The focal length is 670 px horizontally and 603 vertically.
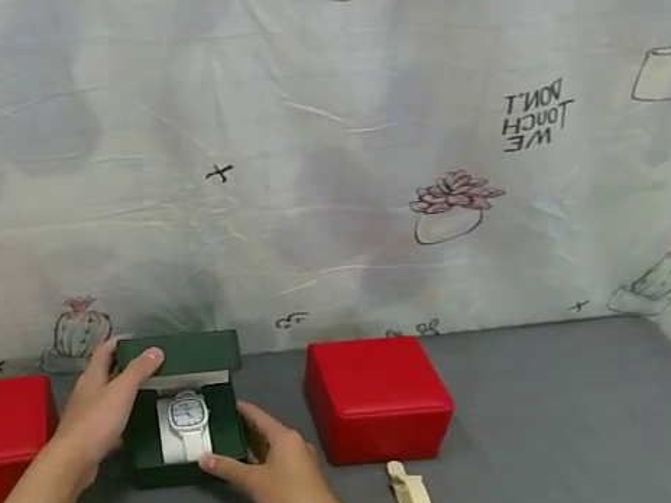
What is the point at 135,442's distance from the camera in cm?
54.6

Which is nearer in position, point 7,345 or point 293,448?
point 293,448

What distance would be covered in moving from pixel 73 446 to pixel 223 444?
0.561 ft

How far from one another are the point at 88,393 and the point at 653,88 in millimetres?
525

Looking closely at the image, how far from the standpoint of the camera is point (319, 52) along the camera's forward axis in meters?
0.52

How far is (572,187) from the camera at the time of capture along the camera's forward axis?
0.68 metres

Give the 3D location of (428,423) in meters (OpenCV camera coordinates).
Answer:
(0.079, 0.163, 0.593)

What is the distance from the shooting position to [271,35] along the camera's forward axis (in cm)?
50.6

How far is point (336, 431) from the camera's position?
0.58 metres

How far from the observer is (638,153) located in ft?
2.22

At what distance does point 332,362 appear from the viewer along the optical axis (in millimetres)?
620

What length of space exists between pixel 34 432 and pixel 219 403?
17.4cm

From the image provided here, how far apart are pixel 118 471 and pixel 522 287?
460 millimetres

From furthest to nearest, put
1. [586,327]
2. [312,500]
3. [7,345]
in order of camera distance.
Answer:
[586,327], [7,345], [312,500]

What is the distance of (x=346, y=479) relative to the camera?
1.942 ft

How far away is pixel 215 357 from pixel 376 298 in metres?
0.22

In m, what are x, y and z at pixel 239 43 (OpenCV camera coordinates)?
(-0.070, -0.165, 0.501)

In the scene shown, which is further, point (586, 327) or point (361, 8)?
point (586, 327)

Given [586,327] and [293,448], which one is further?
[586,327]

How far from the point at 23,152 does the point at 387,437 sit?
39.6 cm

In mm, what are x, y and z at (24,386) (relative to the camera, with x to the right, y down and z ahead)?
(-272, 130, 550)

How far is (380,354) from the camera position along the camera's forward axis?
63.3cm

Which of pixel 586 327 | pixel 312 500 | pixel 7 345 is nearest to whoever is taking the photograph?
pixel 312 500
